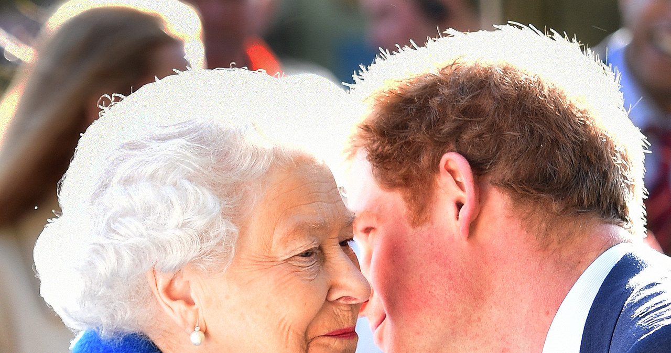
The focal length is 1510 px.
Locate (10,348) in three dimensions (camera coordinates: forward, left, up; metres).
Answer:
(5.22, 1.13, -0.60)

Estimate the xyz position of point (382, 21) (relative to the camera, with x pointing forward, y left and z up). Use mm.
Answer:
(7602, -240, 782)

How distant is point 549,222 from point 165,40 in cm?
247

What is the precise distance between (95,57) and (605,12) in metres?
3.51

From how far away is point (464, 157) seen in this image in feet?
13.2

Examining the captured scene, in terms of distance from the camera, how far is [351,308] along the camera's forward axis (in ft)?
11.9

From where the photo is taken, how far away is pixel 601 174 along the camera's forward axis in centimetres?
409

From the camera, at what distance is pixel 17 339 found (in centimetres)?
523

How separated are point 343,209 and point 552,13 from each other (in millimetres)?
4895

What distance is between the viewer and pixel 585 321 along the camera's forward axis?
143 inches

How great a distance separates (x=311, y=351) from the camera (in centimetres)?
353

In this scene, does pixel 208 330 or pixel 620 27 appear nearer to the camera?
pixel 208 330

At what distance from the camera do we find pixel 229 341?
340 centimetres

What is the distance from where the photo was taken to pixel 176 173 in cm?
332

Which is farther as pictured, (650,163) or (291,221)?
(650,163)

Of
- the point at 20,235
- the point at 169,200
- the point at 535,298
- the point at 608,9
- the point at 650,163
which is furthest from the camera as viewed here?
the point at 608,9

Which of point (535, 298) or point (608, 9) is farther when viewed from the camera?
point (608, 9)

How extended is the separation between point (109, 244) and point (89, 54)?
2.49m

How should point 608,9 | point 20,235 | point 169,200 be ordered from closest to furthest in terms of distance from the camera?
point 169,200, point 20,235, point 608,9

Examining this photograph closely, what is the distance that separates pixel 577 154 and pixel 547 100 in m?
0.17

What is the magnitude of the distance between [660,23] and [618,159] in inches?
111

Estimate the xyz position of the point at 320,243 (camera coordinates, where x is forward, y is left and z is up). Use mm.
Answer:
(3635, 36, -163)

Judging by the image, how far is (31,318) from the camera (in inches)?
207
